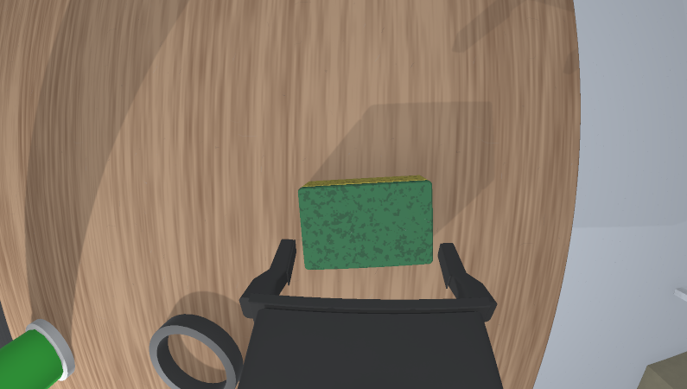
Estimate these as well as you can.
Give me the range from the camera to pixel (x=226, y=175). 274 mm.
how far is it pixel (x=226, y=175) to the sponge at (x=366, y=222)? 124 mm.
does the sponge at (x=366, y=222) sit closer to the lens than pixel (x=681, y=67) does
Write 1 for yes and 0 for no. 1
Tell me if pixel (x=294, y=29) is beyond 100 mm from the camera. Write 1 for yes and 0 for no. 1
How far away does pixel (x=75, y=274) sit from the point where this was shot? 303 mm.
